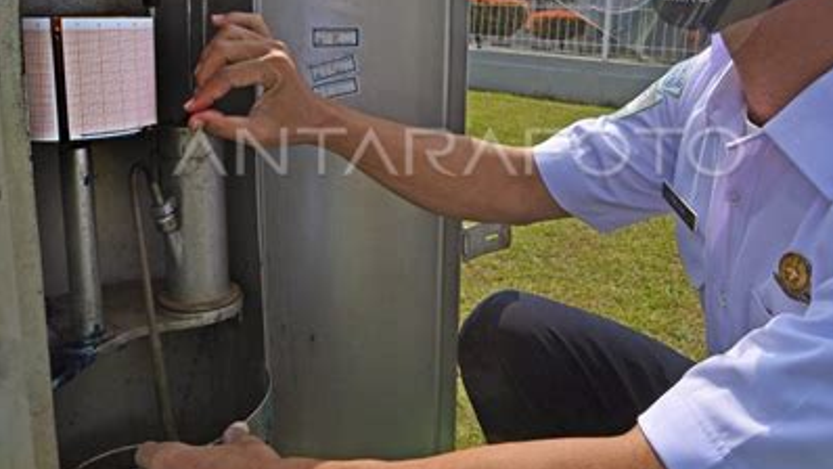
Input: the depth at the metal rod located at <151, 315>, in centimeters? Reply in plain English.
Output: The camera is 74.9 cm from the metal rod located at <151, 315>.
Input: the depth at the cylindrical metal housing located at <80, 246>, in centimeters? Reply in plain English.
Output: The camera is 72.2 cm from the cylindrical metal housing located at <80, 246>.
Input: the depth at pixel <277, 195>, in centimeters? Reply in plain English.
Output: The camera is 99.1 cm from pixel <277, 195>.
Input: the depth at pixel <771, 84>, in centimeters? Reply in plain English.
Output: The camera is 73.6 cm from pixel <771, 84>.
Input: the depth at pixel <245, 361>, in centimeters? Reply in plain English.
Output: The camera is 90.1 cm from pixel <245, 361>.
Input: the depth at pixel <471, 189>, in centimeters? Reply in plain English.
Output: The camera is 97.3 cm from pixel <471, 189>.
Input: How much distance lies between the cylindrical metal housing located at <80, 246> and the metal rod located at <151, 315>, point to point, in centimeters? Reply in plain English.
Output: Straight line: 7.6 cm.
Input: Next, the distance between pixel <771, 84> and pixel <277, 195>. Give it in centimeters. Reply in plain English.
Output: My estimate is 49.8 cm.
